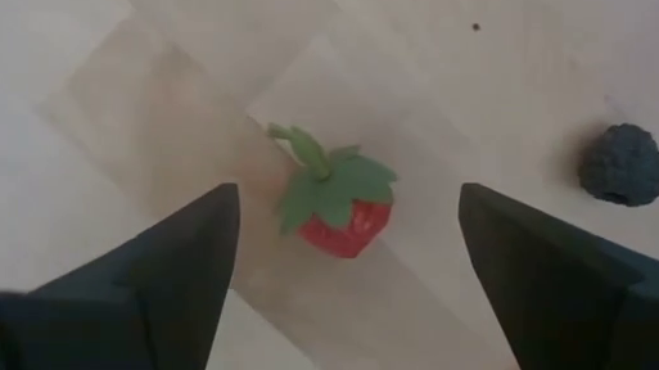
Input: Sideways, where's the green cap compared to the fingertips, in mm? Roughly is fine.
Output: 3 to the left
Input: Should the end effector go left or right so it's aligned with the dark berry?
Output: right
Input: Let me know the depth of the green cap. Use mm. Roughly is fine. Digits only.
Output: 112
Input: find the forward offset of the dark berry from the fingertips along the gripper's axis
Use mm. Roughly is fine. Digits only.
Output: 32
